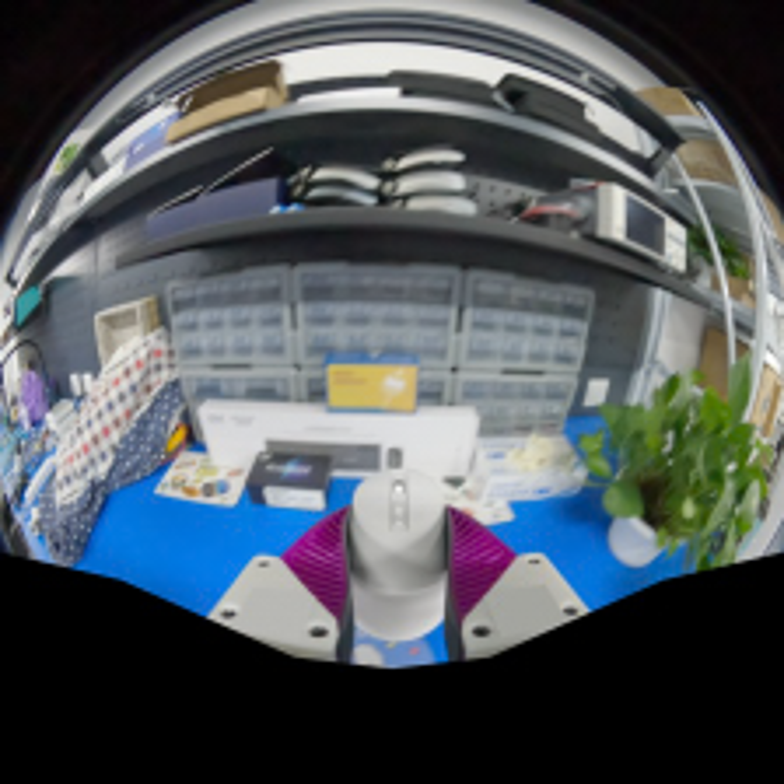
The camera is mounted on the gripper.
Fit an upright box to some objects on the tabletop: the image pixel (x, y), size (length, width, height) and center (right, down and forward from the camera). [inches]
small black box: [274, 477], [5.8, 3.5, 2.1], [-6.9, 6.4, 19.9] in

